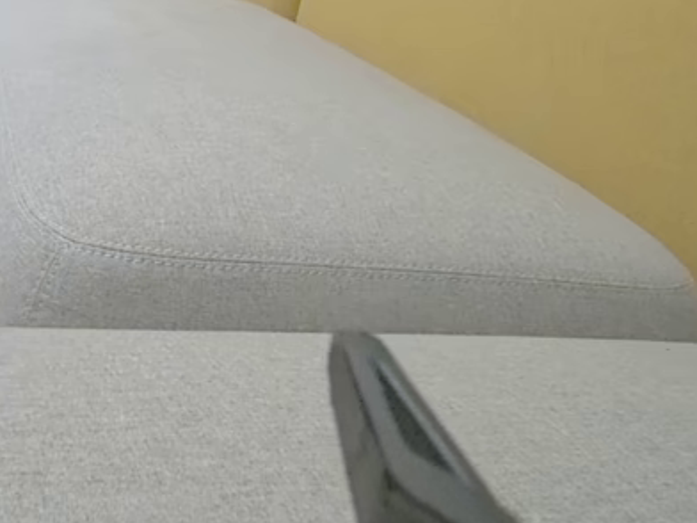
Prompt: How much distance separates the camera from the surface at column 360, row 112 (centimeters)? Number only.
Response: 86.2

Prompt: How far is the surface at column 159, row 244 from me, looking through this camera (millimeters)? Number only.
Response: 527

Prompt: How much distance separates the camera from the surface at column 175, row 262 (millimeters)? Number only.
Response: 525

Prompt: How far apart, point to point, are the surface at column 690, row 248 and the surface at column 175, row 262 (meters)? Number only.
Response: 0.486

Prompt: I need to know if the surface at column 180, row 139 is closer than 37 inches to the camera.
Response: Yes

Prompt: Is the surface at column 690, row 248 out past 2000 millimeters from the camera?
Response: No

